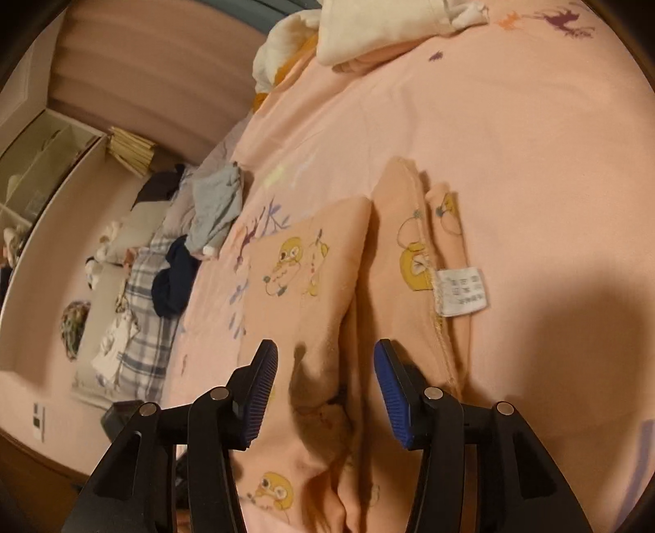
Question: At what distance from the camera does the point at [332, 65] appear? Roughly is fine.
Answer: About 32 centimetres

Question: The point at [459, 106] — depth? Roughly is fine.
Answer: About 14 centimetres

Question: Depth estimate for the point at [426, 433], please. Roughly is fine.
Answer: About 6 centimetres

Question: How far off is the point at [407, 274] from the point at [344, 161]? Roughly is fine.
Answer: About 19 centimetres

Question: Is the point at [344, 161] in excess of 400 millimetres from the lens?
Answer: No

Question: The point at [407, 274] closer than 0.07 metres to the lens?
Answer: No

